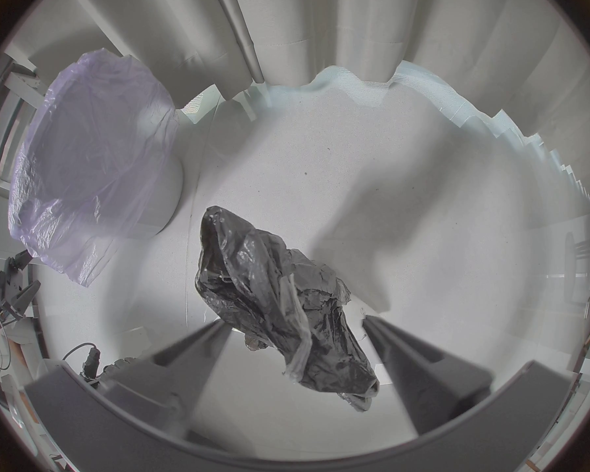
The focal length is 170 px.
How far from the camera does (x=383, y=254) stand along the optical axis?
208mm

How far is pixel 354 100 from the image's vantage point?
252 mm

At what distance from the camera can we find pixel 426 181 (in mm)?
214

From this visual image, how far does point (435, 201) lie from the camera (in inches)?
8.19

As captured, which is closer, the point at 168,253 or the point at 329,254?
the point at 329,254

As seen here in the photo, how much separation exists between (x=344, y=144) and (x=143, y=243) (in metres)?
0.408

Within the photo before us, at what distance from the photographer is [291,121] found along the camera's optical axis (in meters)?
0.259

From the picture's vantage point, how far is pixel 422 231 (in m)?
0.205

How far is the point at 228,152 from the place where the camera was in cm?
26.5

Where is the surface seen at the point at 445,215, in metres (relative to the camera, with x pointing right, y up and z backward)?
(0.226, 0.029, -0.202)

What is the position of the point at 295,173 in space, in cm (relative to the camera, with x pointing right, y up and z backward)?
(0.1, 9.2, -24.2)

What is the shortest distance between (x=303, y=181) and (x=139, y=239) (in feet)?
1.109

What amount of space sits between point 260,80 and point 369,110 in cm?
20.3

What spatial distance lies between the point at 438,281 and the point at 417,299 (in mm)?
41

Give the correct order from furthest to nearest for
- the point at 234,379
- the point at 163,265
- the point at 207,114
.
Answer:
the point at 207,114 → the point at 163,265 → the point at 234,379

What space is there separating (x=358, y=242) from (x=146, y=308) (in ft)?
1.251

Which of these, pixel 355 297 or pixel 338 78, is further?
pixel 338 78

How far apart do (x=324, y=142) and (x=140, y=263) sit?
1.313 feet

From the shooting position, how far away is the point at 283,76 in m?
0.213

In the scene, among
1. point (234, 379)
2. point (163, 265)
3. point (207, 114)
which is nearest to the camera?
point (234, 379)

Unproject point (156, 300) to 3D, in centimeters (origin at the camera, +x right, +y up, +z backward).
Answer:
(-24.6, -11.4, -24.0)

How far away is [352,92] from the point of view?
256mm

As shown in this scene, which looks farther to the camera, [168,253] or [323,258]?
[168,253]
